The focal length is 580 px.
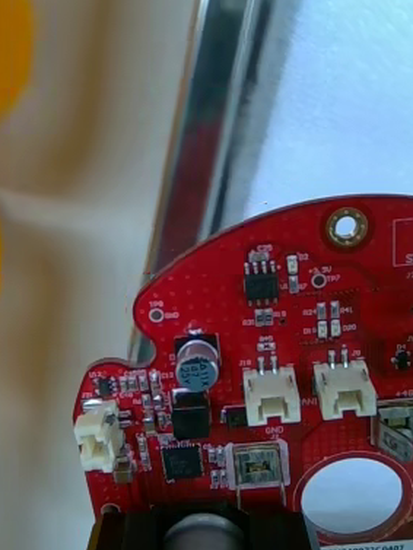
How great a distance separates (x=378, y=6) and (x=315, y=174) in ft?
0.159

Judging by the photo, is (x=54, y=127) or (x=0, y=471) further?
(x=0, y=471)

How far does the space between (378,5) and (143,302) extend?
0.374 ft

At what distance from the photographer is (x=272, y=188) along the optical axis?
17.1 cm

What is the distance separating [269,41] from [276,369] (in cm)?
9.9

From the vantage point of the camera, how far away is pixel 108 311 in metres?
0.190

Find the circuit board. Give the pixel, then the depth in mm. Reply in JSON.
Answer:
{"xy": [352, 304], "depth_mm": 91}

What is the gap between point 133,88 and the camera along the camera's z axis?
16.4cm

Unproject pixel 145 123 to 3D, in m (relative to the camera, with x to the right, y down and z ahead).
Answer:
(-0.018, -0.045, 0.167)

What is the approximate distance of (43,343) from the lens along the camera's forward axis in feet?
0.636

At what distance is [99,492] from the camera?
10.2cm

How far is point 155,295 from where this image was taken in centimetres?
9.1

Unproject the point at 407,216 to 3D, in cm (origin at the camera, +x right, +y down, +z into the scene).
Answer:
(3.0, -0.9, 8.6)

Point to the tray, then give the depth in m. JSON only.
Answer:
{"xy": [207, 54], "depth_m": 0.132}

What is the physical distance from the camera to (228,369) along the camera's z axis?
0.095m

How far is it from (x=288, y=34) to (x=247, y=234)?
9.1 centimetres

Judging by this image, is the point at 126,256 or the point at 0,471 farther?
the point at 0,471

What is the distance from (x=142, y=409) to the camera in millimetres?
97

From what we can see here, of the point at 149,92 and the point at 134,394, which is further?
the point at 149,92
